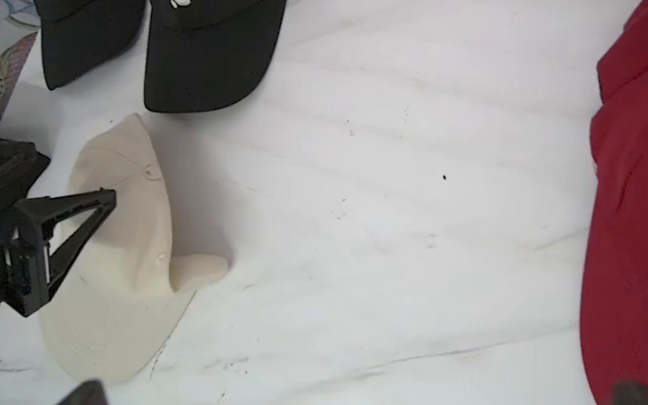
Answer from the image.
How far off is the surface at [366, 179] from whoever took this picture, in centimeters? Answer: 40.4
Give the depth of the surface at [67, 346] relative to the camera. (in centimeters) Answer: 53.2
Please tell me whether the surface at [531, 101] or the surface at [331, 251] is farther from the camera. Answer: surface at [331, 251]
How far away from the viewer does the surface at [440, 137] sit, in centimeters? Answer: 37.9
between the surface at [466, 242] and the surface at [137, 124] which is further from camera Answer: surface at [137, 124]
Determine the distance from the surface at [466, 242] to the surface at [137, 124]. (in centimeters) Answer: 30.7
